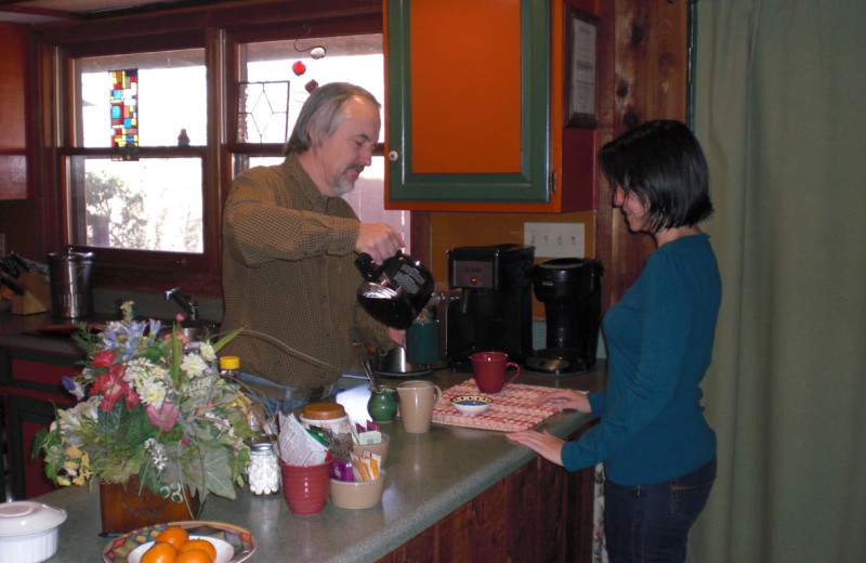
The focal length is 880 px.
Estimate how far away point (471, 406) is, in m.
2.260
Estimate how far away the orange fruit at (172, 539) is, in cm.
129.2
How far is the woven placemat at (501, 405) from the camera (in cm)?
226.8
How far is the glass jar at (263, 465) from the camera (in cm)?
160.7
